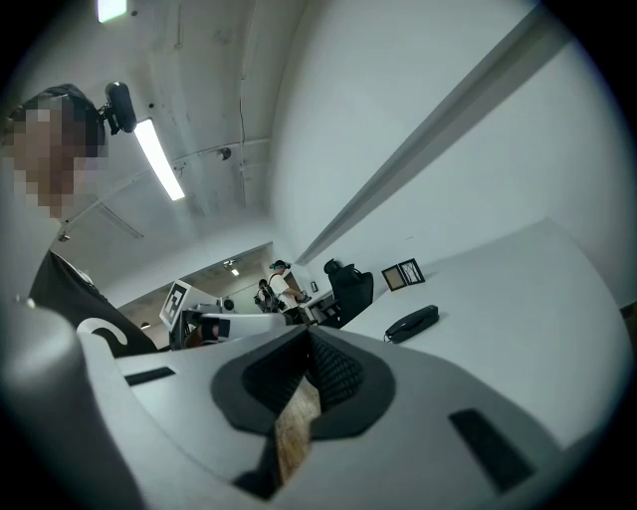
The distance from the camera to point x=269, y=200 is 284.3 centimeters.
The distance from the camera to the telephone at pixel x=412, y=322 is 40.6 centimeters.
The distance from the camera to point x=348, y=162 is 100.8 centimeters.
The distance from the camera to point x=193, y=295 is 15.8 centimeters.
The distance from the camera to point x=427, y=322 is 40.8 centimeters.
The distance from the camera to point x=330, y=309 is 161.5 centimeters.
